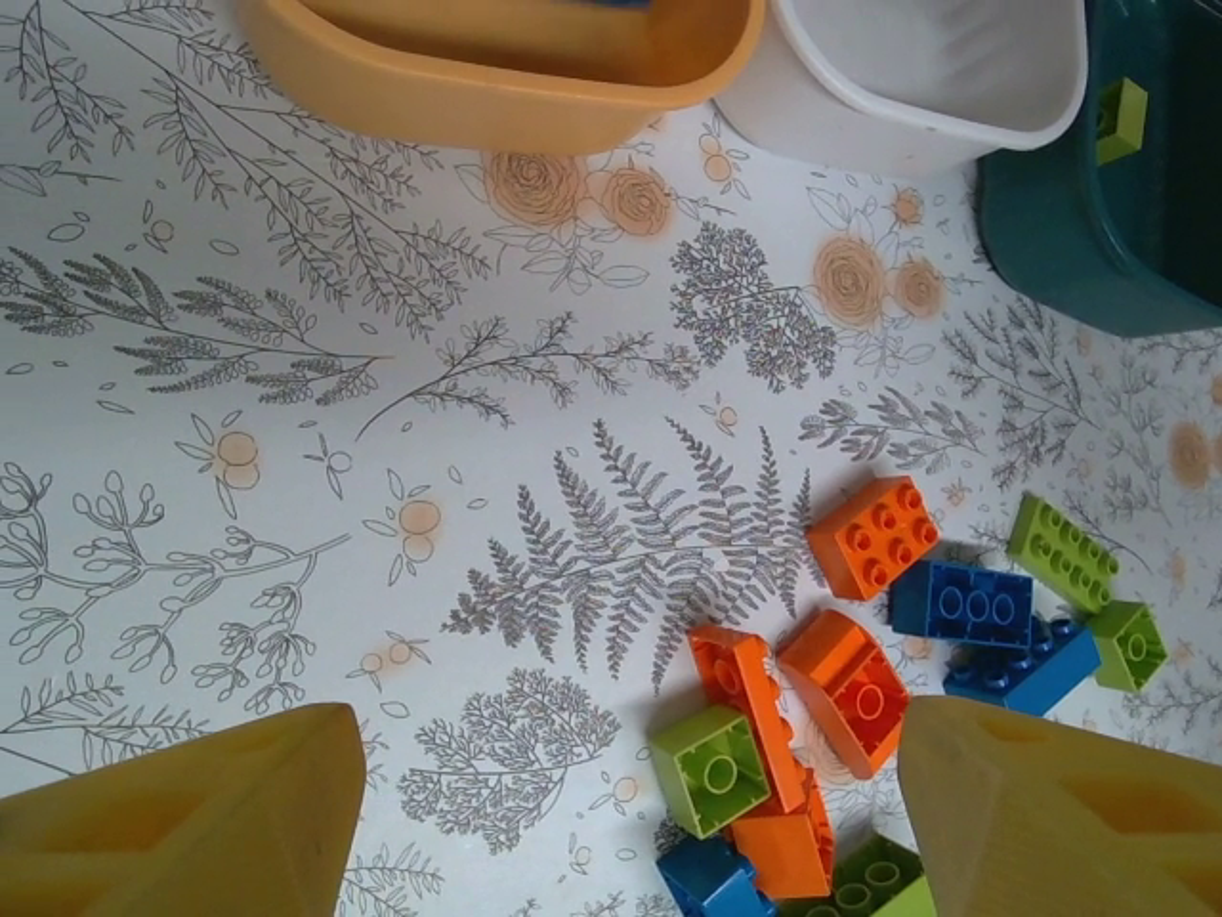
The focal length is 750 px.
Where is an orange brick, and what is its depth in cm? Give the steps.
Pixel: (881, 533)
Edges: (825, 573), (923, 503)
Span in the image = √((923 - 825)² + (573 - 503)²) = 120 px
Physical span ≈ 5.0 cm
Depth = focal length · physical span / span in the image = 750 · 5.0 / 120 = 31.2 cm
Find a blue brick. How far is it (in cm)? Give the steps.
Pixel: (944, 600)
Edges: (957, 641), (967, 565)
Span in the image = √((967 - 957)² + (641 - 565)²) = 77 px
Physical span ≈ 3.3 cm
Depth = focal length · physical span / span in the image = 750 · 3.3 / 77 = 32.1 cm
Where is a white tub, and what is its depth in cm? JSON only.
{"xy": [995, 75], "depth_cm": 33.6}
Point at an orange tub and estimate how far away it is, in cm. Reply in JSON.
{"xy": [569, 85], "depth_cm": 20.3}
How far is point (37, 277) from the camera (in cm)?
20.4
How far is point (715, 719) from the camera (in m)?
0.265
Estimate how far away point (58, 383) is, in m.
0.204
